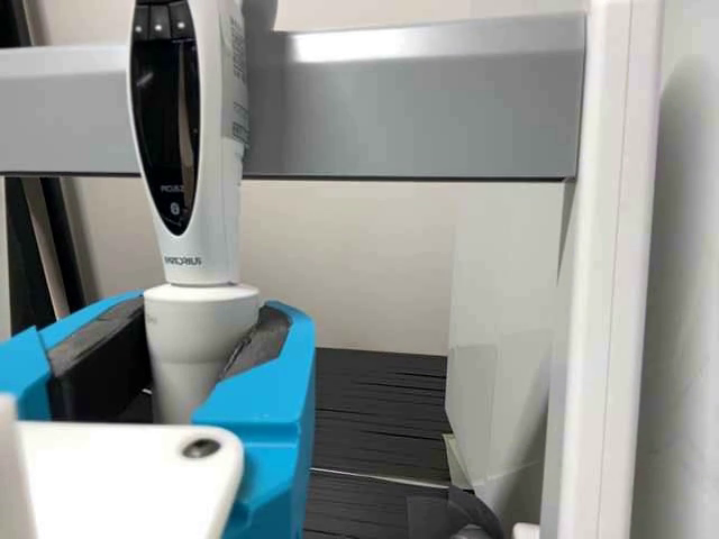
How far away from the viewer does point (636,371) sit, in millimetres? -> Looking through the camera, point (636,371) is about 146 mm away.
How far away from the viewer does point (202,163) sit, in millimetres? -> Looking through the camera, point (202,163) is about 112 mm away.
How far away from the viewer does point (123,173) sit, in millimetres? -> Looking through the camera, point (123,173) is about 193 mm away.
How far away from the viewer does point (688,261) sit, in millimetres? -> Looking through the camera, point (688,261) is about 165 mm away.
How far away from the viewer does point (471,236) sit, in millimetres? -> Looking through the camera, point (471,236) is about 438 mm away.
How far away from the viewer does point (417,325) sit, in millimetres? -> Looking through the camera, point (417,325) is about 914 mm away.
